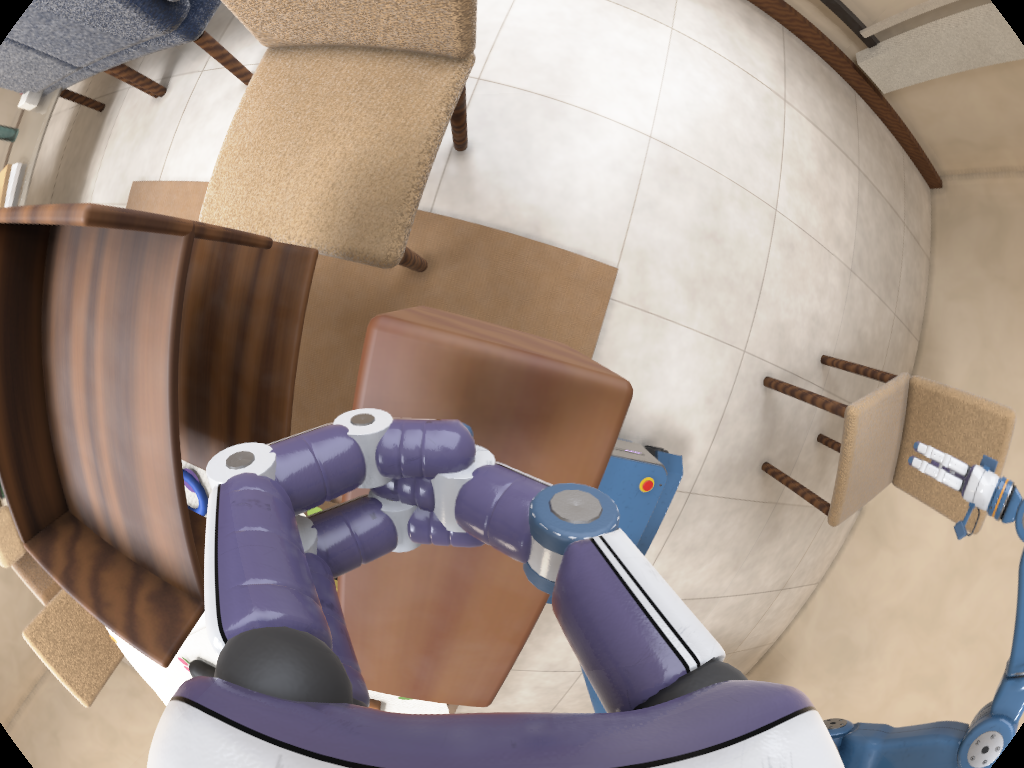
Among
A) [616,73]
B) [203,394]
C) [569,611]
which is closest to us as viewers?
[569,611]

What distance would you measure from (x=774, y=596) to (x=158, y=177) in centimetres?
382.6

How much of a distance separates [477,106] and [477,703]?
1320mm

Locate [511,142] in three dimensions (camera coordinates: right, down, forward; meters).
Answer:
(-0.002, -0.741, 0.970)

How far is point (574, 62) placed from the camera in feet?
2.973

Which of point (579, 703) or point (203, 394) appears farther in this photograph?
point (579, 703)

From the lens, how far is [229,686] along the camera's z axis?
21mm

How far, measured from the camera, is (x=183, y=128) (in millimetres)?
779

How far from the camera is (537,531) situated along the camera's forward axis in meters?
0.074

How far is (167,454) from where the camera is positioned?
16.3 cm

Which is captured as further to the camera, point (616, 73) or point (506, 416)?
point (616, 73)

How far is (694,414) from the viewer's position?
1245mm

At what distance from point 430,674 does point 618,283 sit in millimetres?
1124

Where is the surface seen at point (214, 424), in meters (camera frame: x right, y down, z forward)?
(-0.361, 0.049, 0.346)

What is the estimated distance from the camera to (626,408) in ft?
0.478

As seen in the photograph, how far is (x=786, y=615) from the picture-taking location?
5.733ft

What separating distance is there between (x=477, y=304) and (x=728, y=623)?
89.04 inches

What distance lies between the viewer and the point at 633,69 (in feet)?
3.026

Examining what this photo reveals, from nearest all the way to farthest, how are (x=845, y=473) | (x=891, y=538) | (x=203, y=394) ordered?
(x=203, y=394) → (x=845, y=473) → (x=891, y=538)

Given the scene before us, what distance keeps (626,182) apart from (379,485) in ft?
4.016

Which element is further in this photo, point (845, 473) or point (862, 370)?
point (862, 370)

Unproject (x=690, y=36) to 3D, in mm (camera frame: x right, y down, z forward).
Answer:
(713, -1388, 883)

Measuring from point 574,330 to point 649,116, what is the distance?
32.04 inches
